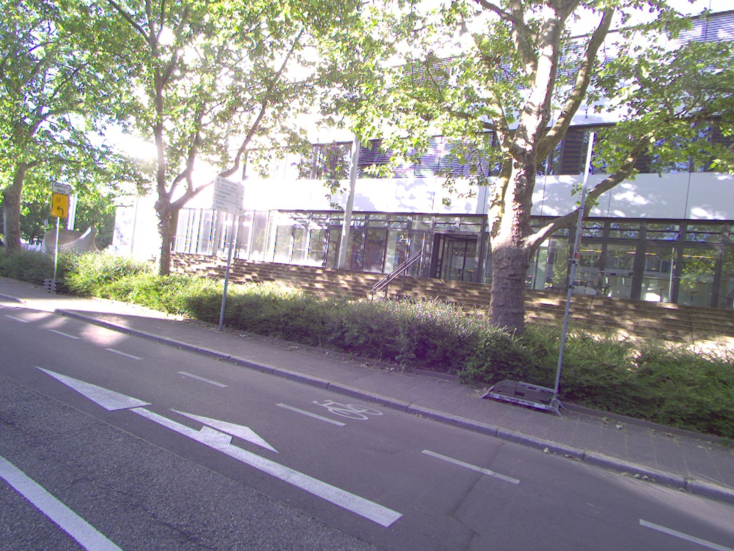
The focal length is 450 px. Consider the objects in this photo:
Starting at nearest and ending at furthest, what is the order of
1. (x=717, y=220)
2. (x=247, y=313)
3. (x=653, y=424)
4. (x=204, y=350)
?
(x=653, y=424)
(x=204, y=350)
(x=247, y=313)
(x=717, y=220)

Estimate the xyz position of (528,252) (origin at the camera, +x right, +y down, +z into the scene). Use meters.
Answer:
(2.95, -0.40, 8.52)

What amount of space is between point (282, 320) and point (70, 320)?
16.6 ft

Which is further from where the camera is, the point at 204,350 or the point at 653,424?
the point at 204,350

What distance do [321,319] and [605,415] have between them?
573 centimetres

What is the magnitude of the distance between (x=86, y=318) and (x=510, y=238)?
980cm

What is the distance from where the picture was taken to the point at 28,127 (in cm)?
1562

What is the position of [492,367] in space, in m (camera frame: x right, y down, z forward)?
(2.16, 1.53, 7.91)

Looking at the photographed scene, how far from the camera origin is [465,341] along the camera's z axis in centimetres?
823

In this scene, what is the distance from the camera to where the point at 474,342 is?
8226 millimetres

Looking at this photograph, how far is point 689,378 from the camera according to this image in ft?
23.6

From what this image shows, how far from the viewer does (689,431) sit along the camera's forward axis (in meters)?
6.58

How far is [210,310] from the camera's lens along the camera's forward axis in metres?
11.4

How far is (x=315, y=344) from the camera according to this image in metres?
9.84

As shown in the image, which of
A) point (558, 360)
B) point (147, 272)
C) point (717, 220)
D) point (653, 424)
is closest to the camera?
point (653, 424)

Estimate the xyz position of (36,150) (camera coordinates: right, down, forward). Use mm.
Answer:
(-15357, -5565, 20346)

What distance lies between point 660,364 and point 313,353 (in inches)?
247

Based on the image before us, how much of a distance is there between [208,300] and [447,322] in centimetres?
641

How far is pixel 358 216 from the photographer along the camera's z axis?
30.1 metres

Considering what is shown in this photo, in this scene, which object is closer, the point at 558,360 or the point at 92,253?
the point at 558,360

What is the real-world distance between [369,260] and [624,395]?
52240 millimetres

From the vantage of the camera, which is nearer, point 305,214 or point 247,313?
point 247,313

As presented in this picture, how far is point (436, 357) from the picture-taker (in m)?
8.47
